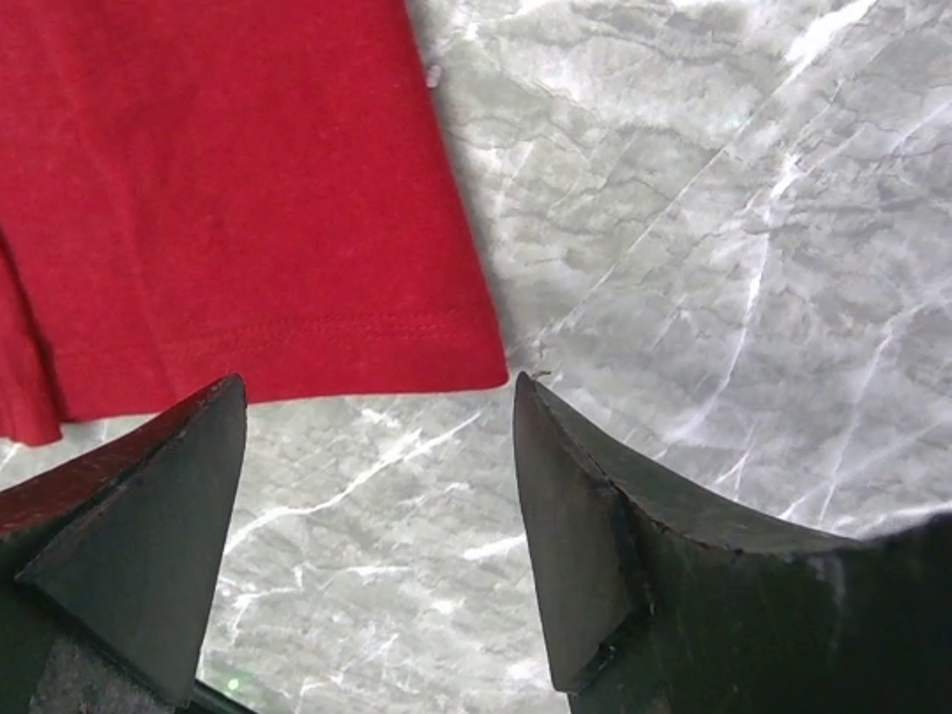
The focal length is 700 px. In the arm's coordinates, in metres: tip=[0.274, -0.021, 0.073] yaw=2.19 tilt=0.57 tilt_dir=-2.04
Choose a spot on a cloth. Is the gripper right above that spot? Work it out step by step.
Cloth: pixel (133, 152)
Spot straight below the gripper: (438, 306)
Offset right in the picture ≈ -0.095 m
Offset up in the picture ≈ 0.038 m
Picture right, in the arm's axes = (cos(yaw), sin(yaw)) = (cos(2.19), sin(2.19)) = (-0.580, 0.814)
Picture up, in the arm's axes = (-sin(yaw), cos(yaw)) = (-0.814, -0.580)
Move = offset right × picture right + offset up × picture up = -0.095 × (-0.580, 0.814) + 0.038 × (-0.814, -0.580) = (0.024, -0.099) m
New position = tip + move = (0.274, -0.021) + (0.024, -0.099) = (0.298, -0.120) m
Length of the move = √(0.024² + (-0.099)²) = 0.102 m
Lined up (within 0.02 m)? 0.102 ≥ 0.02, so no
